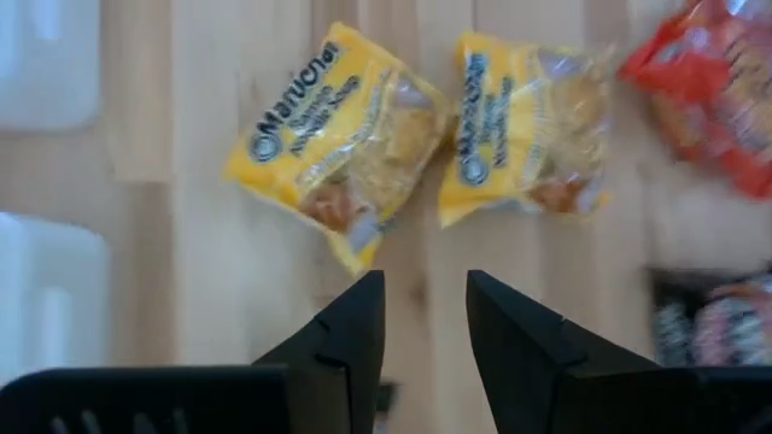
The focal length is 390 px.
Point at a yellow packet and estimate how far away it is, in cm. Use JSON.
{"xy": [331, 157], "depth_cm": 24.7}
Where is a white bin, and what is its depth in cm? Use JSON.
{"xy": [54, 254], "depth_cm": 20.4}
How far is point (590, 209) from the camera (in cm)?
24.6
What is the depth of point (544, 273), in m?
0.298
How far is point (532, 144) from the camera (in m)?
0.257
